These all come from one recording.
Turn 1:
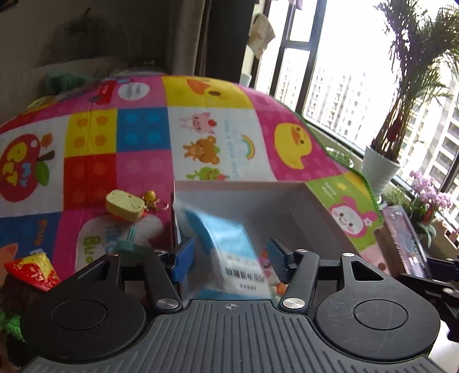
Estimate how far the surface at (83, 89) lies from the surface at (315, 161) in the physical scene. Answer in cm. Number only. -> 63.0
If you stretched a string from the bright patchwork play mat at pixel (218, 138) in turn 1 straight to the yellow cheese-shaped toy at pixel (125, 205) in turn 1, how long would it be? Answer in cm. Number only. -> 22.2
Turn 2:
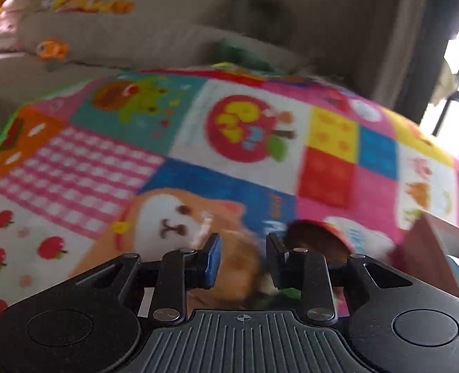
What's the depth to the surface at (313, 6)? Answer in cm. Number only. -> 100.3
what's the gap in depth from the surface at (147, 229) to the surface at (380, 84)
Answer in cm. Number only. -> 47.4
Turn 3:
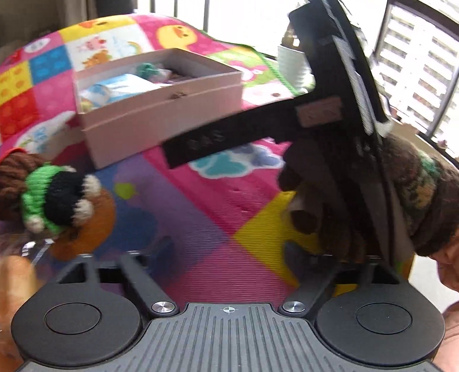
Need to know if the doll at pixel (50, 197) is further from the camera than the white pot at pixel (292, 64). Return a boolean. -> False
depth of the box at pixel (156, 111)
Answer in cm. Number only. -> 20.8
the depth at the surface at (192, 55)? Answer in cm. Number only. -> 31.6
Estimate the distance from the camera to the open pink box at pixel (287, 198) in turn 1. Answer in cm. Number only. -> 32.0
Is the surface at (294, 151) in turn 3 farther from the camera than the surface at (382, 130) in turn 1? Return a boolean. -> False
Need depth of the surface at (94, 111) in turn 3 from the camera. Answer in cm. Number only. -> 16.5
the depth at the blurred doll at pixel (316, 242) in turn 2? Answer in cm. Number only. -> 20.3
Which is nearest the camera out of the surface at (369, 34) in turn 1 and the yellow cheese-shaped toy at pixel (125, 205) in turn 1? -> yellow cheese-shaped toy at pixel (125, 205) in turn 1
